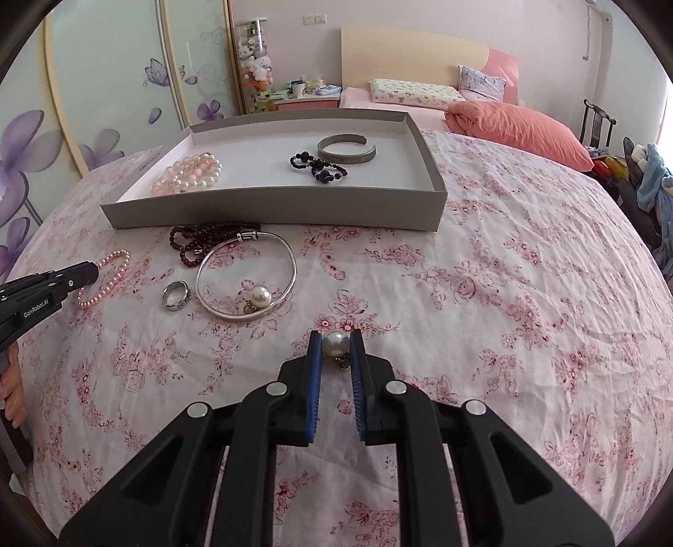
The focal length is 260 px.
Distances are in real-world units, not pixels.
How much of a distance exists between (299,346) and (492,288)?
0.124 meters

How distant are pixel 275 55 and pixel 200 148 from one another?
1996mm

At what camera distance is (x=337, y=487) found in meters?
0.084

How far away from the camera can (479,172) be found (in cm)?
24.7

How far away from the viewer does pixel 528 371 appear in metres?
0.109

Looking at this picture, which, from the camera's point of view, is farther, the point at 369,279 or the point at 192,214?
the point at 192,214

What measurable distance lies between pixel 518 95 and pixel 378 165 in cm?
246.1

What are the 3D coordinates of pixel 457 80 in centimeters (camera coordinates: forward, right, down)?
(146.8, 96.8, -153.0)

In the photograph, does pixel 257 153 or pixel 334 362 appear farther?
pixel 257 153

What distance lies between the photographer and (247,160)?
0.879 feet

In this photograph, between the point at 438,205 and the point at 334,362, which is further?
the point at 438,205

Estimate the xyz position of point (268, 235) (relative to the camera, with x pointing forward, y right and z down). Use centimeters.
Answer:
(18.1, -4.8, -2.7)

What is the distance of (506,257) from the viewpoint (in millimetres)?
162

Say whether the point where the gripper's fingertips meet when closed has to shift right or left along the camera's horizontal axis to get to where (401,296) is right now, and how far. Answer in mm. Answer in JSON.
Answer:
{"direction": "right", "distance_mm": 37}

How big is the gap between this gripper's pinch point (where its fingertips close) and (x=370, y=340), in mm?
17

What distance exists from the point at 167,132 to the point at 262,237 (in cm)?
149.0

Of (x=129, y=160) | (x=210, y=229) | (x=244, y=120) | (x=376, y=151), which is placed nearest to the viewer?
(x=210, y=229)

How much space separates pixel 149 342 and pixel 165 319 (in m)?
0.019

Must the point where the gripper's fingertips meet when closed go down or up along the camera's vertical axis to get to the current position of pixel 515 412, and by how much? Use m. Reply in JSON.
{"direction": "down", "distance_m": 0.036}

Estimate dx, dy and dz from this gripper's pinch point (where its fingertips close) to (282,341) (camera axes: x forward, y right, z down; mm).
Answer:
(2, -30, 0)

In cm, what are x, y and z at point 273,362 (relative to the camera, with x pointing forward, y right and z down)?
(12.4, -3.2, 4.6)

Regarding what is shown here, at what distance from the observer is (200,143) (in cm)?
32.6

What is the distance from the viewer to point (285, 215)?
0.181 m

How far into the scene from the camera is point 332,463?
92 millimetres

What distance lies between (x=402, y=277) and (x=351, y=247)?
0.040 metres

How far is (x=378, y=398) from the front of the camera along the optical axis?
0.071m

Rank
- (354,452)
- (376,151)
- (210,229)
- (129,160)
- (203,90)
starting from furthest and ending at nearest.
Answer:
(203,90), (129,160), (376,151), (210,229), (354,452)
